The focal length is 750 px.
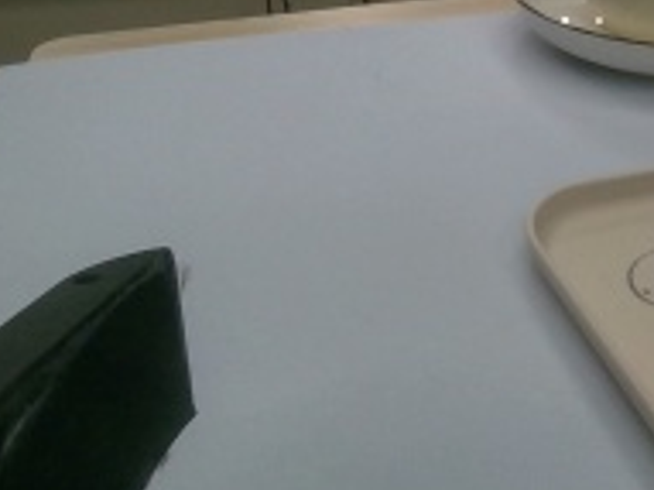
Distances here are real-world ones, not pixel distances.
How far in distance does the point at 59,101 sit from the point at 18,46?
1.206 meters

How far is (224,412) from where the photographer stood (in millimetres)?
234

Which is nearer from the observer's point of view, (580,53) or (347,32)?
(580,53)

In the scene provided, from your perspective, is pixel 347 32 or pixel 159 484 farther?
pixel 347 32

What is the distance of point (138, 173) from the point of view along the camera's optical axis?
350mm

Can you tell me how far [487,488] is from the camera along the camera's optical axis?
0.200 meters

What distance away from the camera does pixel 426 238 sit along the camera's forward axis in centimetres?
29.3

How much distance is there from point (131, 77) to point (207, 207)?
5.67 inches

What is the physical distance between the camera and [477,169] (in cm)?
32.9

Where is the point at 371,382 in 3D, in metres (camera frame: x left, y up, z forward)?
(-0.015, -0.043, 0.237)

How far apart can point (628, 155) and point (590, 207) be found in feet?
0.204

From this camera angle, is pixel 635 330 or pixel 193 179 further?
pixel 193 179

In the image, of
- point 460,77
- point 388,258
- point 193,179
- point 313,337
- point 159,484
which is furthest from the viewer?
point 460,77

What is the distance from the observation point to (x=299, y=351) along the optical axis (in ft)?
0.825

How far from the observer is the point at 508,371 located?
0.764ft

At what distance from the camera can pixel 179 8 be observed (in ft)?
4.953

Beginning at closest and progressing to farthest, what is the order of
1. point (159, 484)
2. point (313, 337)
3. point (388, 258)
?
1. point (159, 484)
2. point (313, 337)
3. point (388, 258)

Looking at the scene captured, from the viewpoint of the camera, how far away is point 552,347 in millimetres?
238

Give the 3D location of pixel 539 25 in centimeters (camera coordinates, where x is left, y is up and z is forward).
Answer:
(-11.7, 12.1, 39.4)

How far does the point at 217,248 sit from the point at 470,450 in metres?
0.134

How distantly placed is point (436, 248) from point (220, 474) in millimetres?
118

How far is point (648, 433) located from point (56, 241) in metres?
0.232

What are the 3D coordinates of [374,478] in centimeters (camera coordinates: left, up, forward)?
(-1.4, -6.5, 20.9)
